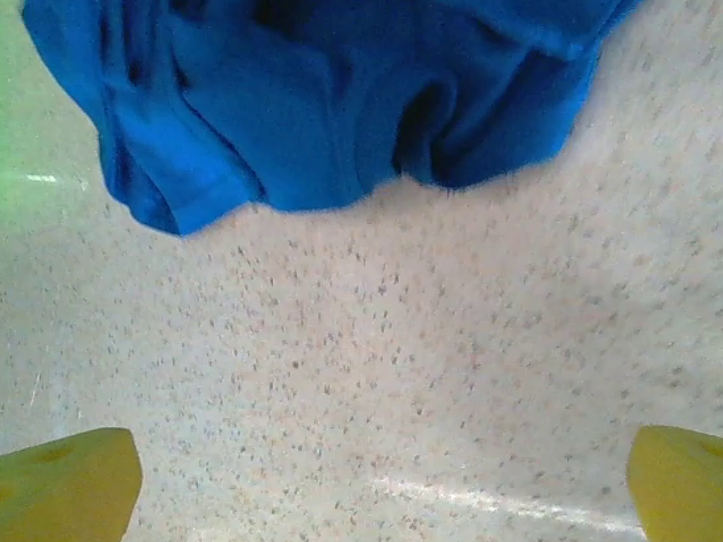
the cloth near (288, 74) fingertip range:
16.9 cm
